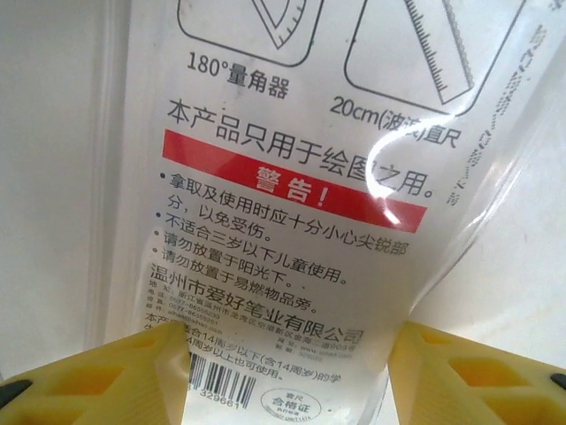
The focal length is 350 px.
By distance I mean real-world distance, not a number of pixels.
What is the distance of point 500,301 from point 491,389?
0.04 meters

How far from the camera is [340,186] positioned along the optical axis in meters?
0.07

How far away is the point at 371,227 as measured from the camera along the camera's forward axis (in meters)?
0.07

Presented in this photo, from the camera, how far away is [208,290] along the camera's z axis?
8.4cm

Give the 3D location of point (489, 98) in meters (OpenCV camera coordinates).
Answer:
(0.039, -0.022, 0.066)

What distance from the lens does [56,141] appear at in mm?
71

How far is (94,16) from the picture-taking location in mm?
62

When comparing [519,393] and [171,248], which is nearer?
[519,393]

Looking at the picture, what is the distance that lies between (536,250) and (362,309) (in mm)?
46

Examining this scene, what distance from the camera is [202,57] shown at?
65mm

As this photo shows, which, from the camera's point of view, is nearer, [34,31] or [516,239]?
[34,31]

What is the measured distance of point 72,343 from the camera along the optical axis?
0.308 ft

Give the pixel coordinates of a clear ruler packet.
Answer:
[301,177]

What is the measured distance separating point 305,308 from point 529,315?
62 millimetres

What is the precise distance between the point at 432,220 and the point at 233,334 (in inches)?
2.18

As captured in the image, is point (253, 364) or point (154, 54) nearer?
point (154, 54)

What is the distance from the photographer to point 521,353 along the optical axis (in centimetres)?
9.9

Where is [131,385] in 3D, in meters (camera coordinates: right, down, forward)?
(-0.028, 0.032, 0.063)
